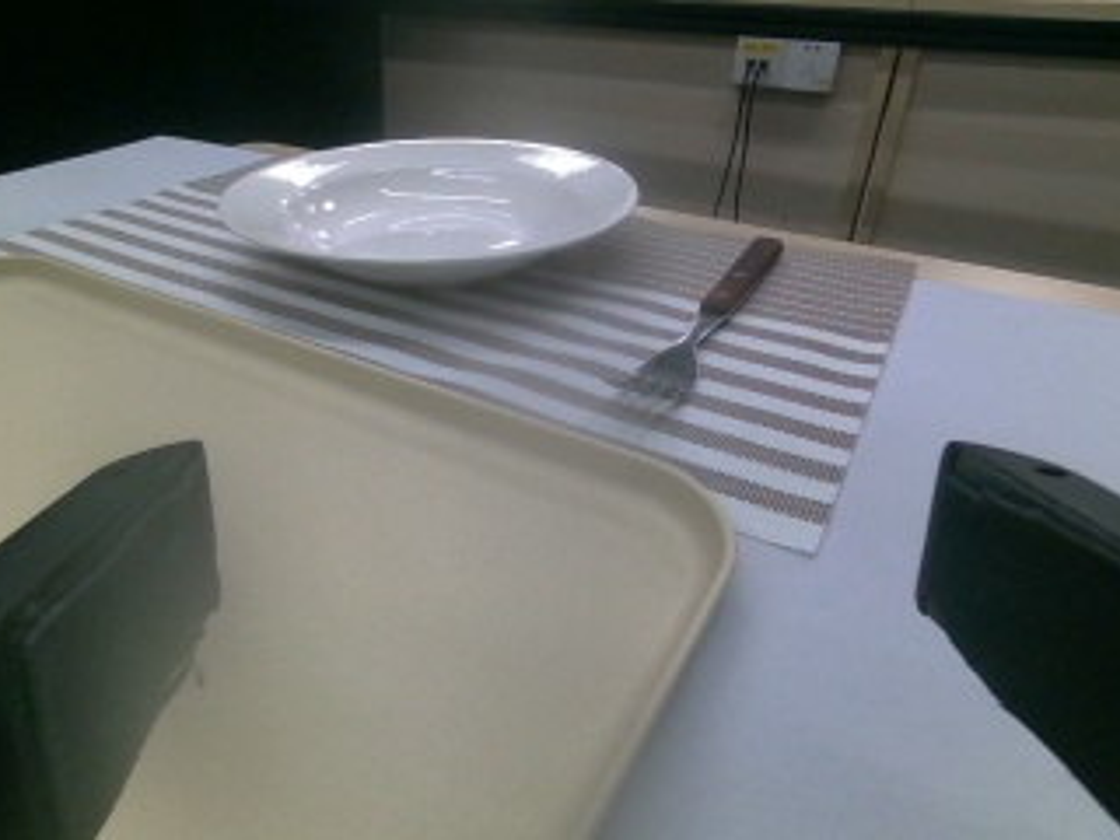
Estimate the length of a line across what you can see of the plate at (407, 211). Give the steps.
True span ~ 19.4 cm
Edge pixels: (222, 211), (628, 211)
Apparent span = 628 - 222 = 406 px
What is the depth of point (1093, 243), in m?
1.23
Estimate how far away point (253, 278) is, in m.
0.38
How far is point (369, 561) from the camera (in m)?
0.20
